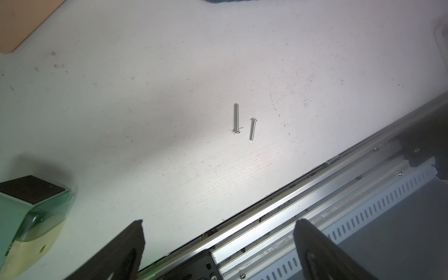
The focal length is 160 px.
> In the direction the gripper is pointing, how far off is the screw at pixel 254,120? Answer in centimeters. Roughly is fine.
17 cm.
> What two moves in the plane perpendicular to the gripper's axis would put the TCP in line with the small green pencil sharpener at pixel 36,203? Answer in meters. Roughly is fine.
Left 0.20 m / down 0.05 m.
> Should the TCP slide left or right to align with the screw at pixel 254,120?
Right.
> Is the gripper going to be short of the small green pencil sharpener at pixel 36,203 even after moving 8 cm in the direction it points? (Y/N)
N.
